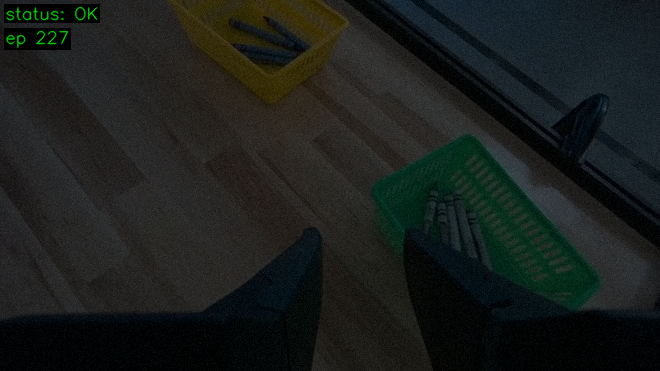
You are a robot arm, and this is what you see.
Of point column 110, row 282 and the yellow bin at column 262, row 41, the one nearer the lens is point column 110, row 282.
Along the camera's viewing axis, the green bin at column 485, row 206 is 11.9 in out.
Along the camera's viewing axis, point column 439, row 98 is 15.0 in out.
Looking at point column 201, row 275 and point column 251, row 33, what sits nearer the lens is point column 201, row 275.
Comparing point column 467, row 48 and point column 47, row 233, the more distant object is point column 467, row 48.
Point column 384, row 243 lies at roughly 11.6 in from the camera.
